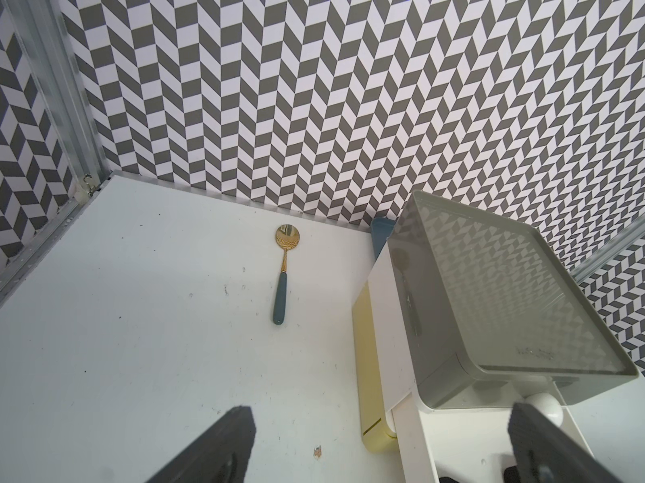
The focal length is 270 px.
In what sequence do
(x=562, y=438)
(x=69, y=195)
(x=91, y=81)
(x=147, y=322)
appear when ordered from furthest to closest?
(x=69, y=195)
(x=91, y=81)
(x=147, y=322)
(x=562, y=438)

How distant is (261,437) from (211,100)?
439mm

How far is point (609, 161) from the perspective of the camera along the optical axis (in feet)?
1.66

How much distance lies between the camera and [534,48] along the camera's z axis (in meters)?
0.39

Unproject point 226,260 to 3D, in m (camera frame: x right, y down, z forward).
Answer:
(-0.144, 0.031, 0.452)

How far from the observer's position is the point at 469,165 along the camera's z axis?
519mm

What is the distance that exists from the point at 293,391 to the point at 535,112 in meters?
0.60

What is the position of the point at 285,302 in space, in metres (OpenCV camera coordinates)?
(-0.050, 0.088, 0.413)

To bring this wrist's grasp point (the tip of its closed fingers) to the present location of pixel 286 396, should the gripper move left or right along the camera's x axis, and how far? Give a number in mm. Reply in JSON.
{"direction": "left", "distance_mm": 59}

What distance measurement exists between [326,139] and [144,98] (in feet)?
0.88

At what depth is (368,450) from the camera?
1.013ft

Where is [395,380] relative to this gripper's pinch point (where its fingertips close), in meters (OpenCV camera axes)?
(0.060, 0.080, 0.174)

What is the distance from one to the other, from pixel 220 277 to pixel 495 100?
1.741ft

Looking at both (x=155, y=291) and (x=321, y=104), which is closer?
(x=155, y=291)

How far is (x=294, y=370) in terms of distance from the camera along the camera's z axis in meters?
0.36

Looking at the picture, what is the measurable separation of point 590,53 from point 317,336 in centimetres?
61.1

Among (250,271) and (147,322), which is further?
(250,271)

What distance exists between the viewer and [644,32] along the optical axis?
1.211 ft

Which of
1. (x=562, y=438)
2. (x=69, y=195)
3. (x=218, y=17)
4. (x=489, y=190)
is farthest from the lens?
(x=489, y=190)

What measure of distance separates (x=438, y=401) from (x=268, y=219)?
419mm

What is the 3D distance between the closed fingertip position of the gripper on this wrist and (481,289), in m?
0.19

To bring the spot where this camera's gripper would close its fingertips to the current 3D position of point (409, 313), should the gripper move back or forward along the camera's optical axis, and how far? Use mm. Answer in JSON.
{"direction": "forward", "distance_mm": 168}

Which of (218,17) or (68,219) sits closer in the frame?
(218,17)

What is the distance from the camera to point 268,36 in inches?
15.78

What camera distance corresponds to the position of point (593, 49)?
0.39 m

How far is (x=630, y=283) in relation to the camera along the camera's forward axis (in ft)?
2.01

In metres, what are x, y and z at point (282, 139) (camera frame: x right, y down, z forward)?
(-0.061, -0.162, 0.490)
